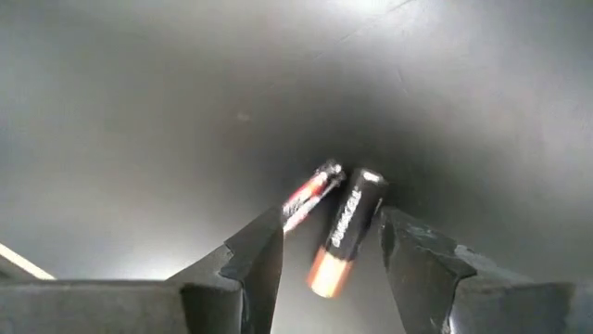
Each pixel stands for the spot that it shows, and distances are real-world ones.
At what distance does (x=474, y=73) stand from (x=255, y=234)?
9.3 centimetres

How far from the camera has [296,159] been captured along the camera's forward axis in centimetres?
12.5

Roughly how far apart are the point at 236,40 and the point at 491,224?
12.3 cm

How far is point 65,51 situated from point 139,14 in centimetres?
4.1

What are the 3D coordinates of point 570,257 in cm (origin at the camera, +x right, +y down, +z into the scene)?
(10.3, 3.4, 11.3)

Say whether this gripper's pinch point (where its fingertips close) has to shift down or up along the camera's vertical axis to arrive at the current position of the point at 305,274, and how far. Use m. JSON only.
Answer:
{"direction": "down", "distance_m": 0.029}

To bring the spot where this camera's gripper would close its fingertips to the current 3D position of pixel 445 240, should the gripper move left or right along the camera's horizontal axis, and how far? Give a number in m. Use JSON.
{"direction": "right", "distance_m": 0.027}

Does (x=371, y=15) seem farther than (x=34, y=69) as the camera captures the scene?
No

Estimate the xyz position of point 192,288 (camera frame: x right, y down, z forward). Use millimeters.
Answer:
(-15, 16, 40)

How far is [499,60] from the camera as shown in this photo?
0.103m

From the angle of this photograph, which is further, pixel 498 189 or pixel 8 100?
pixel 8 100

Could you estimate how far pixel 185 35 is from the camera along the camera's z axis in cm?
12.1

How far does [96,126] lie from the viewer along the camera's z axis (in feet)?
0.454

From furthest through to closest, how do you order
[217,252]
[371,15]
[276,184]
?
[276,184], [371,15], [217,252]

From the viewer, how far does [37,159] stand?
0.149m

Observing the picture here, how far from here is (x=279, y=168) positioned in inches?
4.98

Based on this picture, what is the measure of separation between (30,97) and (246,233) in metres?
0.137

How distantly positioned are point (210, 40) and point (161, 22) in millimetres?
23

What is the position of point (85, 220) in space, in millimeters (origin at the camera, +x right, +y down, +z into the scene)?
(-109, 26, 152)

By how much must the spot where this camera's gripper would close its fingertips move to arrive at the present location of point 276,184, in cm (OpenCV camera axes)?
(-2.0, -1.2, 1.9)

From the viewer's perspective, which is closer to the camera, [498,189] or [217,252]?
[217,252]

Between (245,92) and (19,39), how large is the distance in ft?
0.356

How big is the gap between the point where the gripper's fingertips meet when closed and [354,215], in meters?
0.011

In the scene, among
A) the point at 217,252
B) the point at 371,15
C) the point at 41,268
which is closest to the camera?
the point at 217,252

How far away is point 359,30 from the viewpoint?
109mm

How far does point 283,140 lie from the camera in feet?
0.406

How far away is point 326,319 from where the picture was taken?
0.140m
